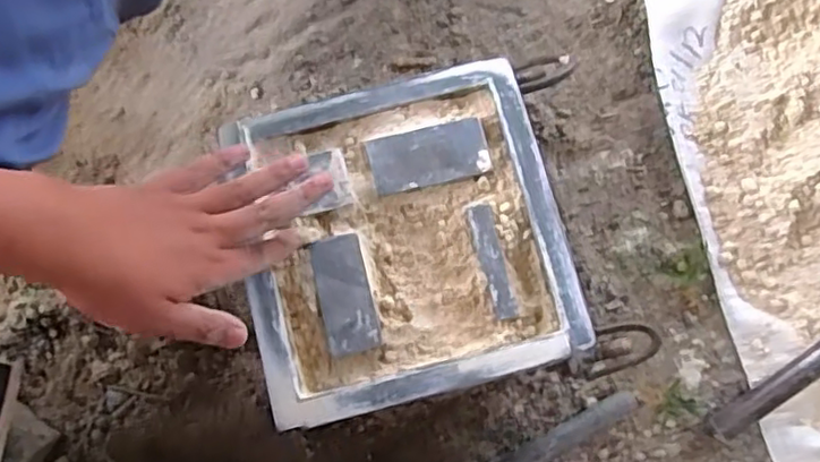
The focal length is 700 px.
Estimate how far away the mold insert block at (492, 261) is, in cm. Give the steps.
Edges: (476, 204), (506, 319)
Physical span ~ 9.1 cm
Apparent span = sqrt((506 - 476)**2 + (319 - 204)**2) = 119 px
Distance from the camera = focal length * physical span / apparent span = 700 * 9.1 / 119 = 53.5 cm
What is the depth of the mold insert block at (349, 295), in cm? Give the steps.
Edges: (331, 236), (358, 352)
Physical span ~ 9.0 cm
Apparent span = sqrt((358 - 331)**2 + (352 - 236)**2) = 119 px
Distance from the camera = focal length * physical span / apparent span = 700 * 9.0 / 119 = 52.9 cm
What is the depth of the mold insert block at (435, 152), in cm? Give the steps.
Edges: (369, 168), (486, 142)
Physical span ~ 9.4 cm
Apparent span = sqrt((486 - 369)**2 + (168 - 142)**2) = 120 px
Distance from the camera = focal length * physical span / apparent span = 700 * 9.4 / 120 = 54.8 cm
